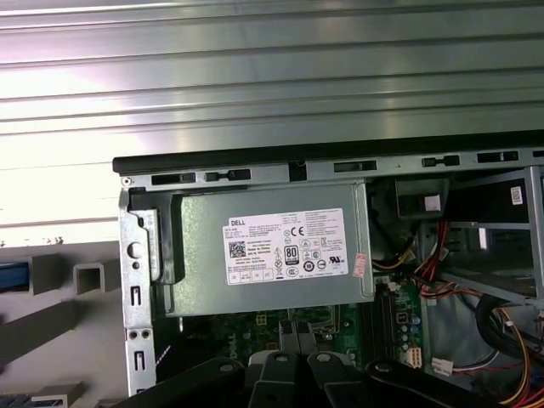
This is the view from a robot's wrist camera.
<question>Depth reading at the grey slotted holder at 59,274? Answer in a sentence.</question>
<answer>The camera sees the grey slotted holder at 59,274 at a depth of 36.0 cm.</answer>
<question>Out of point 264,62 and point 251,373, which one is the farther away? Answer in a sentence.</question>
<answer>Of point 264,62 and point 251,373, the one sitting further away is point 264,62.</answer>
<question>Depth estimate for point 363,332, please. Answer in a sentence.</question>
<answer>From the viewpoint of this photo, point 363,332 is 35.0 cm away.</answer>
<question>How much distance lies between point 38,278 and the grey slotted holder at 59,274, point to point? Answer in a sentence.</question>
<answer>In the real scene, point 38,278 and the grey slotted holder at 59,274 are separated by 3.1 cm, point to point.</answer>
<question>I want to know how far point 222,30 is from the camera. Tell me briefly.</question>
<answer>The z-distance from the camera to point 222,30 is 38.3 cm.</answer>
<question>Is point 38,278 less than 20 cm out from the lens? Reply YES or NO.</question>
<answer>NO.</answer>
